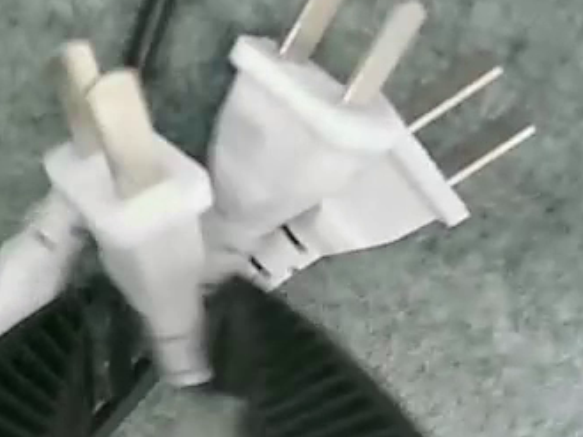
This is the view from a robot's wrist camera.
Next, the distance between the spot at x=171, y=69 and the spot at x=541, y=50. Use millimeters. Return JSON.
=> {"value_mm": 57}
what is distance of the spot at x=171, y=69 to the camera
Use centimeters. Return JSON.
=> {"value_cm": 11.1}
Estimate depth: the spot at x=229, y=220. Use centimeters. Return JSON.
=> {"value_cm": 11.1}
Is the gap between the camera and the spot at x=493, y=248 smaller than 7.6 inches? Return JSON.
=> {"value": true}
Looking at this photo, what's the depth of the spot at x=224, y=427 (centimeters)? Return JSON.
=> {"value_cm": 14.3}
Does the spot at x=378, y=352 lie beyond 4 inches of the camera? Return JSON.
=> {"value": true}
